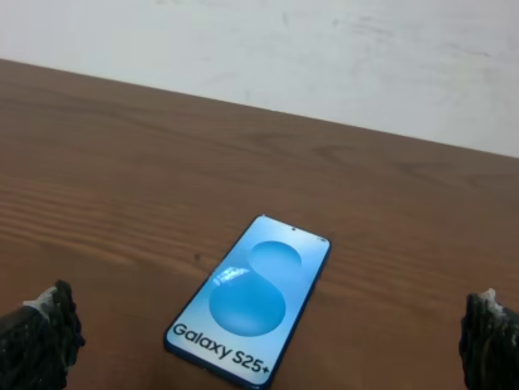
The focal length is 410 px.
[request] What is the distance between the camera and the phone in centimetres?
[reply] Roughly 26.8cm from the viewpoint.
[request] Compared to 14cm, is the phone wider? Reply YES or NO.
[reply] NO
